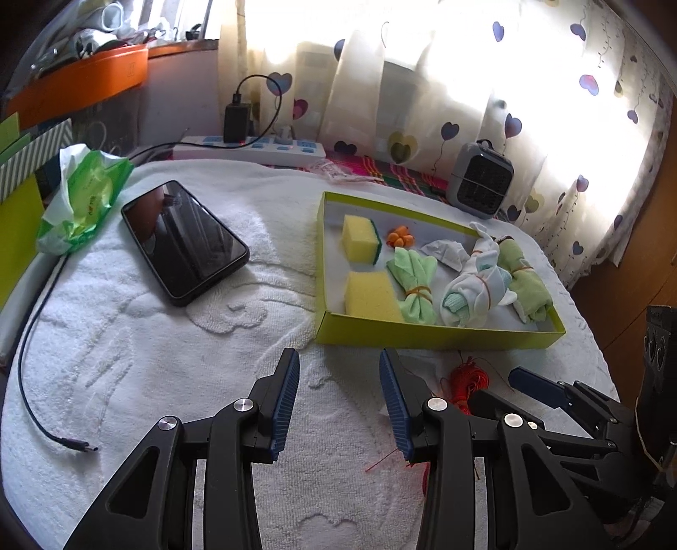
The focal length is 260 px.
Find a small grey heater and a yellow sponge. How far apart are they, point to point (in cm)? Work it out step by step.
Small grey heater: at (480, 178), depth: about 38.1 cm
Yellow sponge: at (370, 295), depth: about 17.3 cm
Gap in the image plane: about 30.3 cm
Depth gap = 38.1 - 17.3 = 20.8 cm
Distance = sqrt(gap in the image plane^2 + depth gap^2) = sqrt(30.3^2 + 20.8^2) = 36.8 cm
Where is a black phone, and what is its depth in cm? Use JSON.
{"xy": [184, 243], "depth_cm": 18.9}
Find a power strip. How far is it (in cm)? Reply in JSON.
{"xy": [301, 153], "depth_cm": 36.8}
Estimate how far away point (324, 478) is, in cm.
11.8
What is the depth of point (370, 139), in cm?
45.1
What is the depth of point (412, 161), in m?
0.494
